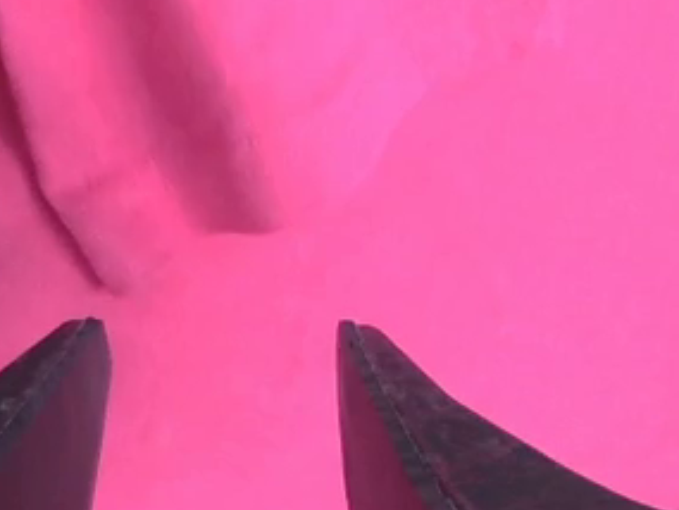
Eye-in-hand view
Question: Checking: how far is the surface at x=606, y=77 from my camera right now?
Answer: Approximately 0.288 m.

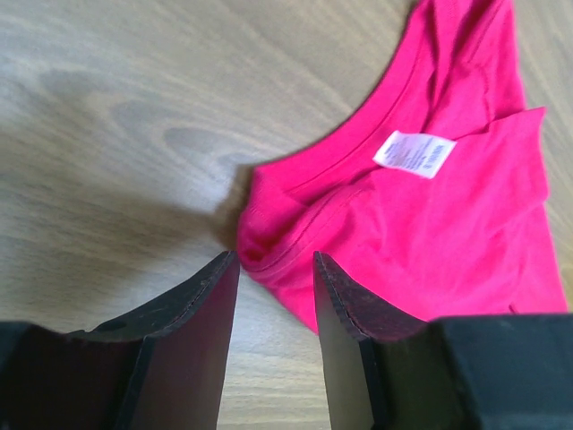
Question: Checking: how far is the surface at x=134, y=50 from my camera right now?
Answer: Approximately 0.132 m.

